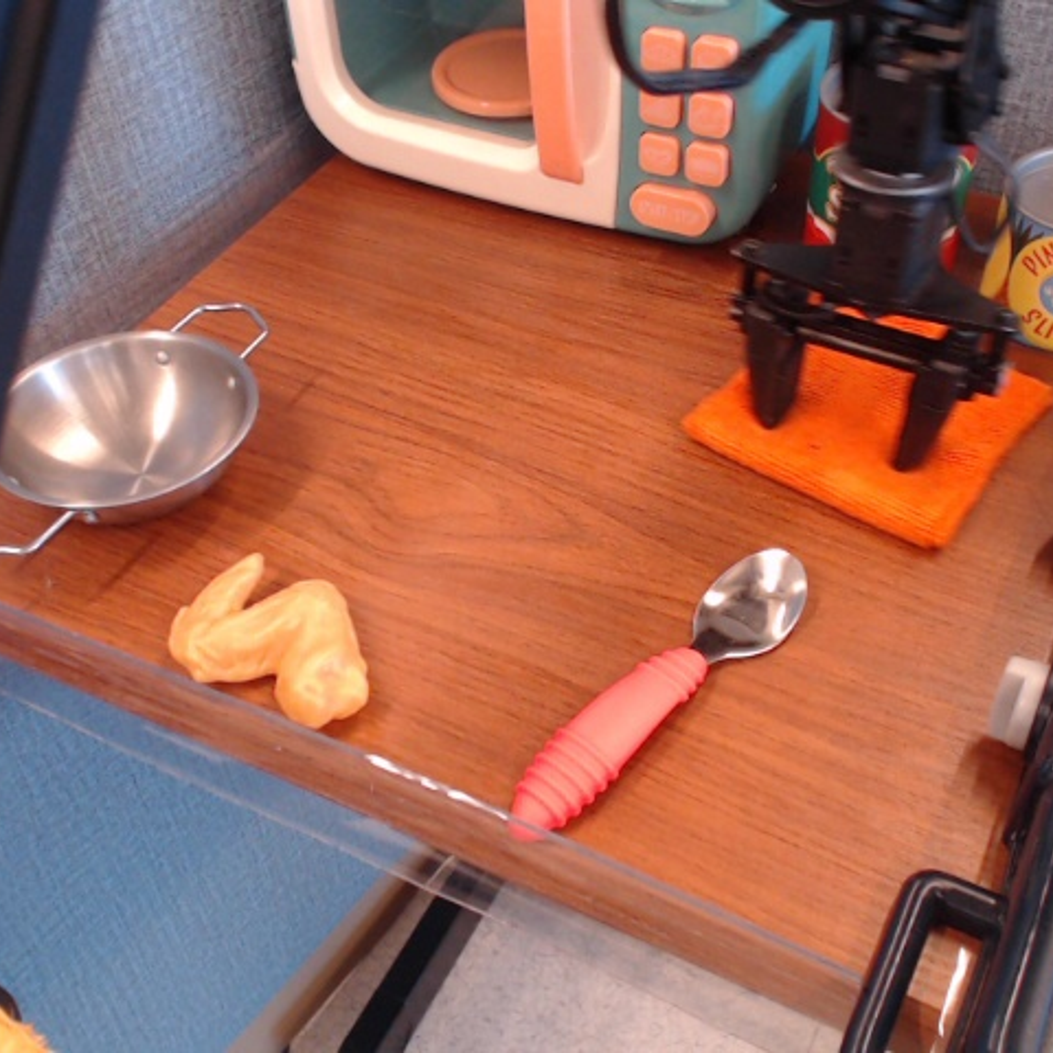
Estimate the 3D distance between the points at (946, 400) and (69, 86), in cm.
35.2
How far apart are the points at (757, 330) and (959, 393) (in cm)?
7.6
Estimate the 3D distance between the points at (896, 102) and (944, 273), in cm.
7.7
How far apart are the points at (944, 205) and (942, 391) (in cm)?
6.5
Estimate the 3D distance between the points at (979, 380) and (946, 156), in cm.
7.7
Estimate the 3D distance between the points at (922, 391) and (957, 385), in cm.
1.3
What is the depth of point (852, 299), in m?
0.461
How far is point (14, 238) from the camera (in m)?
0.168
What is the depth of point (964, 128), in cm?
41.9
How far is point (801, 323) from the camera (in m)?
0.488
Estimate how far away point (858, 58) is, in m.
0.419
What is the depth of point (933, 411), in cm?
46.8
